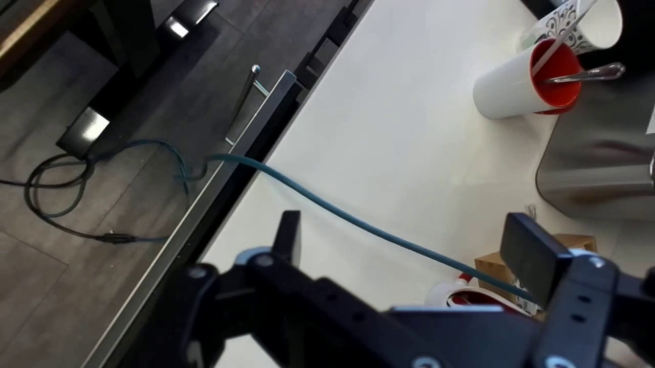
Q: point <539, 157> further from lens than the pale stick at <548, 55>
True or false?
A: true
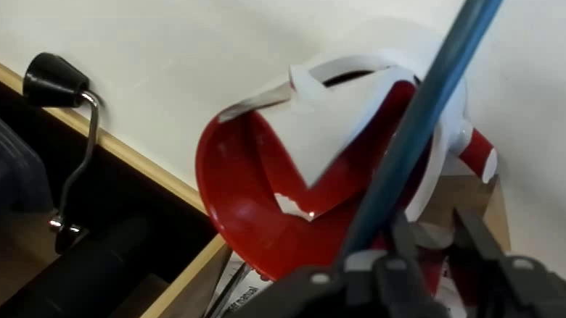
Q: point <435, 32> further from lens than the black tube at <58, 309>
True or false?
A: false
